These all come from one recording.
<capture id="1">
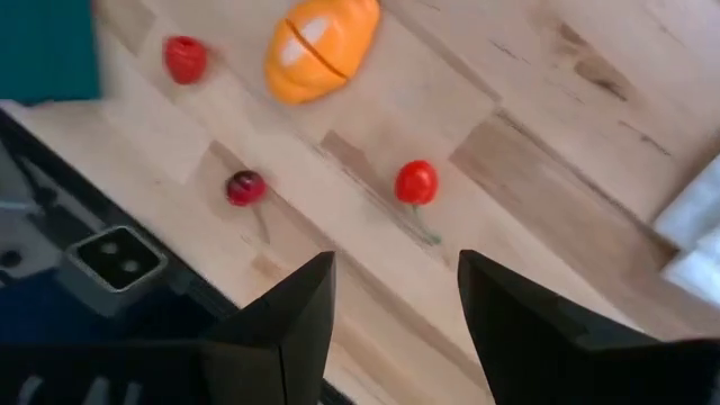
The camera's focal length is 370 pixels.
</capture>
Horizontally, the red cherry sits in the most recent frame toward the left.
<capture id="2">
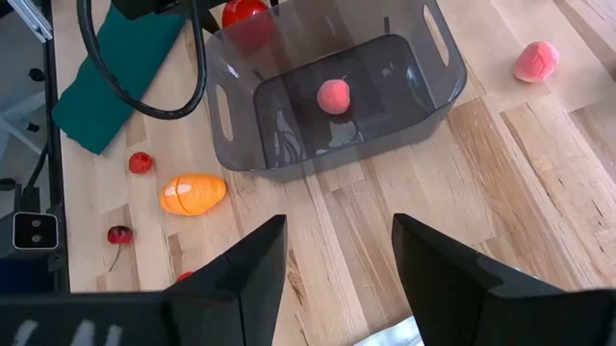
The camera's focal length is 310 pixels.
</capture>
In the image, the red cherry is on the left.
